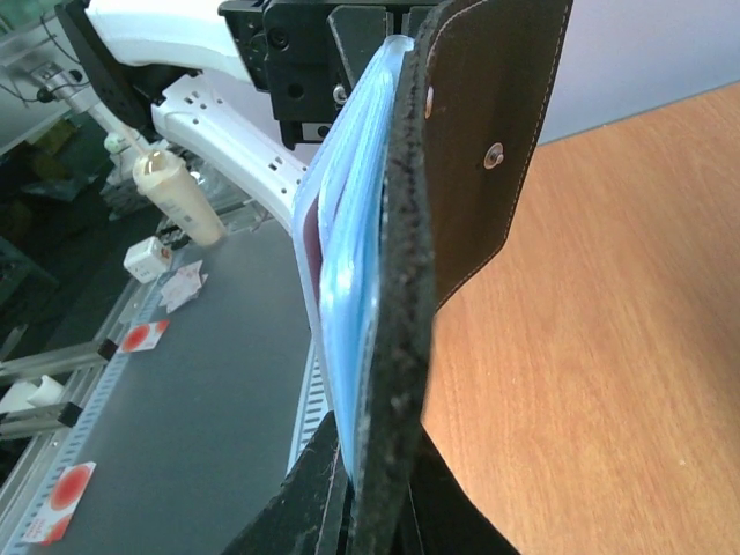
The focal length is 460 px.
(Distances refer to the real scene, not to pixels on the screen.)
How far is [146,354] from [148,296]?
0.506 ft

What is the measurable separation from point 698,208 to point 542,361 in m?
0.235

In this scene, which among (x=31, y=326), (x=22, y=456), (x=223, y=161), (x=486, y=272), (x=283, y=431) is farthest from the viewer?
(x=31, y=326)

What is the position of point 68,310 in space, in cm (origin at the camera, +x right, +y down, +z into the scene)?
(-193.5, 23.5, 292.5)

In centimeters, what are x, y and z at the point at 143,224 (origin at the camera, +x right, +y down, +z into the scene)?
(-166.4, -36.8, 337.7)

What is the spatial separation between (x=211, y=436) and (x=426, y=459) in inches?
20.27

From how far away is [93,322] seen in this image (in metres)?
2.663

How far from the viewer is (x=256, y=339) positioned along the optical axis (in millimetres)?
608

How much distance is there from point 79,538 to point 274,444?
0.250 metres

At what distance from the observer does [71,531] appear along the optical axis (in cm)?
51.0

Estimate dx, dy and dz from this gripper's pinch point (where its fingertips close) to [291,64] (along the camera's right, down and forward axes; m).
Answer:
(-0.029, -0.114, 0.078)

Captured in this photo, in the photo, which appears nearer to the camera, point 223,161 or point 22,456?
point 223,161

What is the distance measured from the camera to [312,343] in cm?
55.8

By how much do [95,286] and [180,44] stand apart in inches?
124.83

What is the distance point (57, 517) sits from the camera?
1.749 feet

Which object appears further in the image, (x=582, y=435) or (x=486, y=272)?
(x=486, y=272)

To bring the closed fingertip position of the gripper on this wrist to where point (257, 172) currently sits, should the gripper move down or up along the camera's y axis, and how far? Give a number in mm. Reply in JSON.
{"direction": "up", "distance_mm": 132}

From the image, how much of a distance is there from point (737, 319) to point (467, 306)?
234 millimetres

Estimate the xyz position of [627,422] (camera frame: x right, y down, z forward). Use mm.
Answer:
(204, 116, 352)

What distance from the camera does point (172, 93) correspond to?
431mm

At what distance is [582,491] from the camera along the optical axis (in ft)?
1.093

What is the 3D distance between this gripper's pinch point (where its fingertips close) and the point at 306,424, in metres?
0.404

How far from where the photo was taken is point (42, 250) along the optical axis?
3983 millimetres

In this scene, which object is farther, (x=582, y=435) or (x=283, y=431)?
(x=283, y=431)

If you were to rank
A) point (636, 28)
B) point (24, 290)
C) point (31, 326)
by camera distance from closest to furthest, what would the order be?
point (636, 28), point (31, 326), point (24, 290)

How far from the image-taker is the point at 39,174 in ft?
14.089

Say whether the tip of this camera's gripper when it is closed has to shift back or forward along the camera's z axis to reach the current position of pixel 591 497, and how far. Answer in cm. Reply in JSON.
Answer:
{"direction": "forward", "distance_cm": 23.3}
